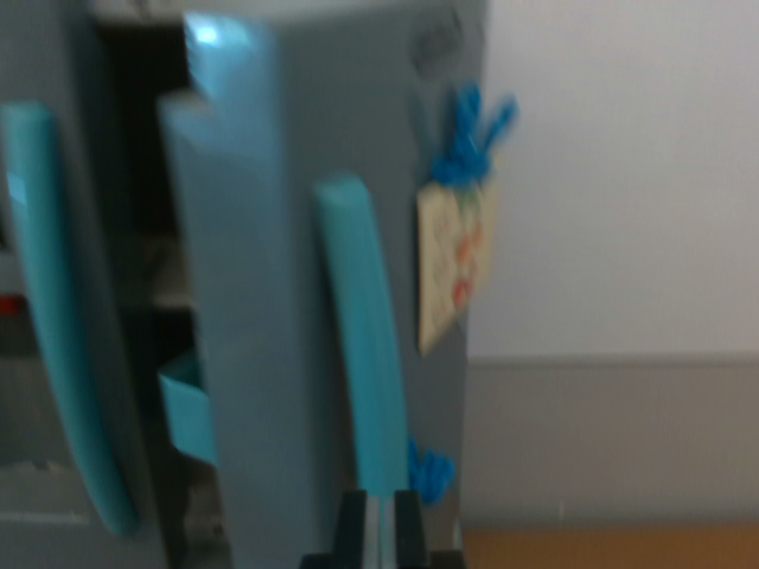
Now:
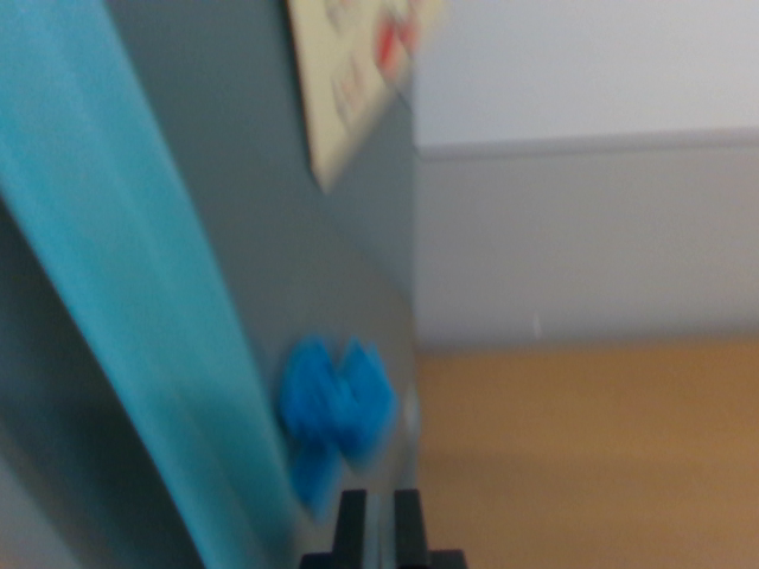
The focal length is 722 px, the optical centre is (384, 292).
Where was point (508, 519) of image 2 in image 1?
out of view
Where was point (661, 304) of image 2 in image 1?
[657, 529]
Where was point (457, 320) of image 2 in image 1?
[489, 532]
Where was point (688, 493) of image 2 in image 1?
out of view
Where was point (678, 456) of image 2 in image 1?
out of view
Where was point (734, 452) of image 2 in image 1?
out of view
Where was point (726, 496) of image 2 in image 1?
out of view
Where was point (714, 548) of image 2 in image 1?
out of view
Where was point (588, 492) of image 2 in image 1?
out of view
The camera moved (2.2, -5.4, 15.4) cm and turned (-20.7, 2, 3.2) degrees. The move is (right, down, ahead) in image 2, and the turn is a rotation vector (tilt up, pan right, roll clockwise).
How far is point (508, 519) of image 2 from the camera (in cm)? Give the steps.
In image 1: out of view, so can't triangulate
Depth by eye ≈ 42.1 cm
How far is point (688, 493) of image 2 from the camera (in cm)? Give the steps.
In image 1: out of view, so can't triangulate
Depth by eye ≈ 42.7 cm
